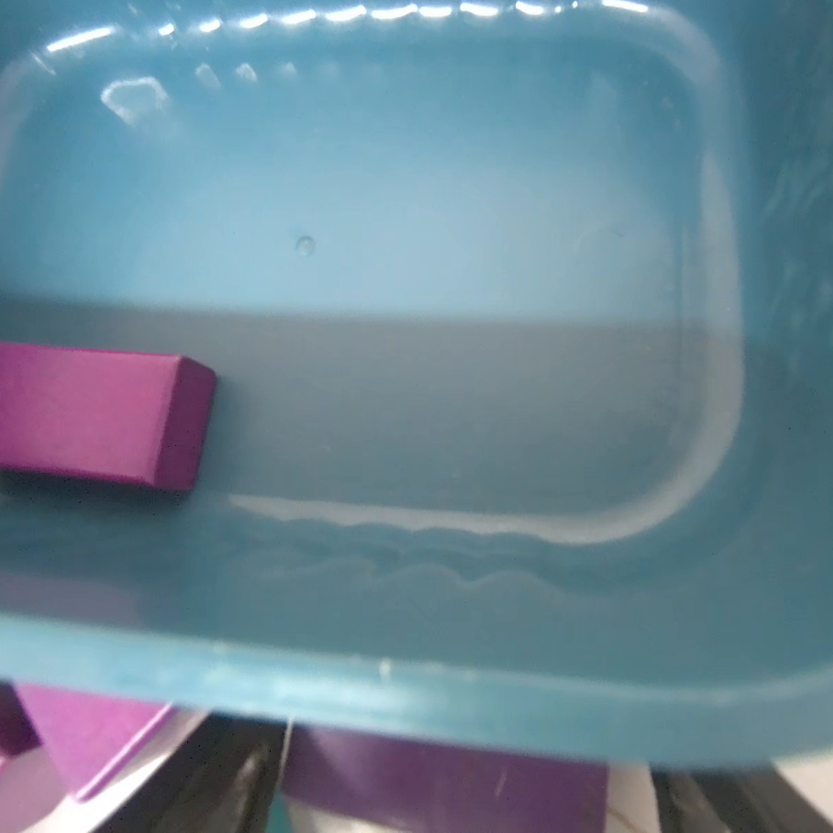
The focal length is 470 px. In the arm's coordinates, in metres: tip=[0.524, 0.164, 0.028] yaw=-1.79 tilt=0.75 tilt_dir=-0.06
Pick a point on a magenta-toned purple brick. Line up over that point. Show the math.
Magenta-toned purple brick: pixel (101, 414)
Going straight down, the gripper lands at: (472, 671)
Error right in the image ≈ -0.084 m
Error up in the image ≈ 0.051 m
Image right, in the arm's axes = (cos(yaw), sin(yaw)) = (cos(-1.79), sin(-1.79)) = (-0.217, -0.976)
Image up, in the arm's axes = (-sin(yaw), cos(yaw)) = (0.976, -0.217)
Move = error right × image right + error up × image up = -0.084 × (-0.217, -0.976) + 0.051 × (0.976, -0.217) = (0.068, 0.071) m
Target = tip + move = (0.524, 0.164) + (0.068, 0.071) = (0.592, 0.235) m
Distance to move = √(0.068² + 0.071²) = 0.098 m
Lined up already (within 0.02 m)? 0.098 ≥ 0.02, so no
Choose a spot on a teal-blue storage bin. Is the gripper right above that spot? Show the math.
Teal-blue storage bin: pixel (656, 310)
Going straight down, the gripper lands at: (472, 671)
Error right in the image ≈ 0.044 m
Error up in the image ≈ 0.076 m
Image right, in the arm's axes = (cos(yaw), sin(yaw)) = (cos(-1.79), sin(-1.79)) = (-0.217, -0.976)
Image up, in the arm's axes = (-sin(yaw), cos(yaw)) = (0.976, -0.217)
Move = error right × image right + error up × image up = 0.044 × (-0.217, -0.976) + 0.076 × (0.976, -0.217) = (0.065, -0.059) m
Target = tip + move = (0.524, 0.164) + (0.065, -0.059) = (0.589, 0.105) m
Distance to move = √(0.065² + (-0.059)²) = 0.088 m
Lined up (within 0.02 m)? 0.088 ≥ 0.02, so no
